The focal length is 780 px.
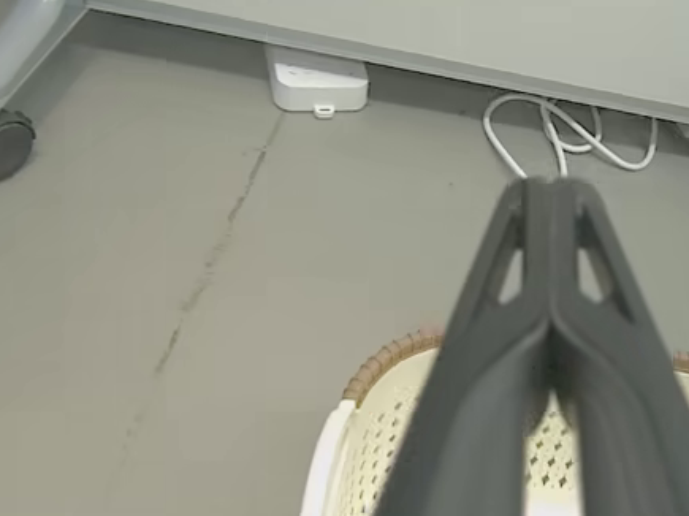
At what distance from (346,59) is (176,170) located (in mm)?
201

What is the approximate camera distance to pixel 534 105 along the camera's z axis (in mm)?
855

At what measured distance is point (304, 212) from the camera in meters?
0.723

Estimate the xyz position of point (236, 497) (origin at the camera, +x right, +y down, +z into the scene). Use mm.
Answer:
(-63, 151, 556)

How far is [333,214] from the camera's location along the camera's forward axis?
28.53 inches

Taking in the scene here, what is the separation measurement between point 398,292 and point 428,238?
0.220 feet

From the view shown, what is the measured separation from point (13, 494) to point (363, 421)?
0.239 metres

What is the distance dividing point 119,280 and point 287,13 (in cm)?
28.4

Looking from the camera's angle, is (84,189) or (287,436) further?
(84,189)

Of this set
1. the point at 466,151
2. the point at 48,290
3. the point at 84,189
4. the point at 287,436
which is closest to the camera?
the point at 287,436

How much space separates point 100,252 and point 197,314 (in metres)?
0.097

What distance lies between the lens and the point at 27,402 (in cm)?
59.6

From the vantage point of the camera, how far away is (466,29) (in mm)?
730

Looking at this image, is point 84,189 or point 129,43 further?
point 129,43

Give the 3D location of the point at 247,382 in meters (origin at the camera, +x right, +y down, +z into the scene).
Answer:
(-0.064, 0.086, 0.611)

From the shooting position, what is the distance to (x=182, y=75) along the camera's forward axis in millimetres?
832

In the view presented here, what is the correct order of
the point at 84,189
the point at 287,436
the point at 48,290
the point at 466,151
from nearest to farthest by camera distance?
the point at 287,436 < the point at 48,290 < the point at 84,189 < the point at 466,151

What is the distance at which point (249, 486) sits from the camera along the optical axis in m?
0.562

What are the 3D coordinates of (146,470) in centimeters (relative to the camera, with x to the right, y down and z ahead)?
(-11.9, 13.2, 56.7)

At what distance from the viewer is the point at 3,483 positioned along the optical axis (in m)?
0.560

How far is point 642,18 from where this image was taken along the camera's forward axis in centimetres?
68.2

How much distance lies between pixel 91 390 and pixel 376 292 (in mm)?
210
